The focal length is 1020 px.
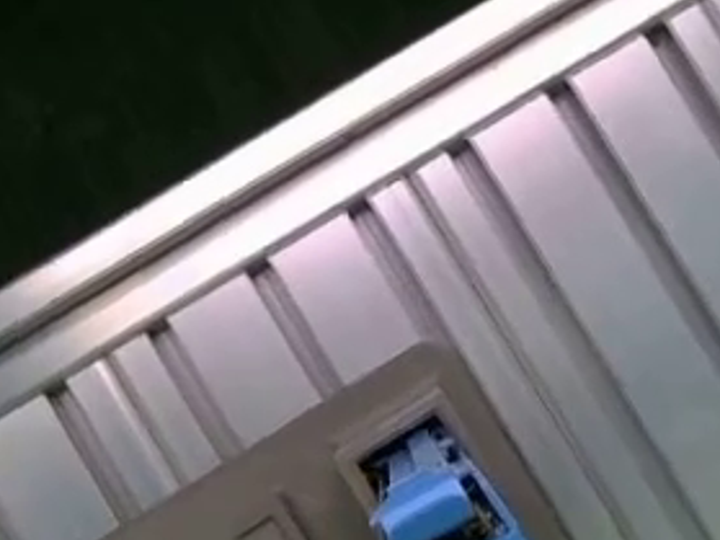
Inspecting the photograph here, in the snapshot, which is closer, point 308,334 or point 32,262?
point 308,334

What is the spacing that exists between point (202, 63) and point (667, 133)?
35.60 inches

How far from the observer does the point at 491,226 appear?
0.35 meters

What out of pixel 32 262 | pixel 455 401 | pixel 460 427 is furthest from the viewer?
pixel 32 262

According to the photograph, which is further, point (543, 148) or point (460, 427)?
point (543, 148)

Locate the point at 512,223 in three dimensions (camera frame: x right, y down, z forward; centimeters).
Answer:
(5.2, -1.6, 34.9)

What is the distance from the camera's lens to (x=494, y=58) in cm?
35.4

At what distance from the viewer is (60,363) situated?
0.35 meters

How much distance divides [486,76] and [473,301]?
0.255 ft

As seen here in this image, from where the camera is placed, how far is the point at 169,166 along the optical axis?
1.18 meters

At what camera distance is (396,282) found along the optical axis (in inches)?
13.76

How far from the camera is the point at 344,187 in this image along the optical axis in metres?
0.35

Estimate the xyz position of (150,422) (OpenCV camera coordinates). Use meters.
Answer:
(-0.070, 0.051, 0.346)

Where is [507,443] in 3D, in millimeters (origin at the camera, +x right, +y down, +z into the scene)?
(49, 57, 336)

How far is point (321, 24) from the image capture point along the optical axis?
46.58 inches

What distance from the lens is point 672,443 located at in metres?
0.34

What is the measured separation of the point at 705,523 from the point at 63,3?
3.442 feet

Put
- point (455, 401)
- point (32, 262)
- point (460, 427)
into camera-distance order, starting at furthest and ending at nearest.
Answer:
point (32, 262) > point (455, 401) > point (460, 427)

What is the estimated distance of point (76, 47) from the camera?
1190 millimetres

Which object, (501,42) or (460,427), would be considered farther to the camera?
(501,42)

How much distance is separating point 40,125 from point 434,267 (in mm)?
939

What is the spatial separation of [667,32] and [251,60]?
87.6 cm

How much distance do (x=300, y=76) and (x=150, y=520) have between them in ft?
2.94
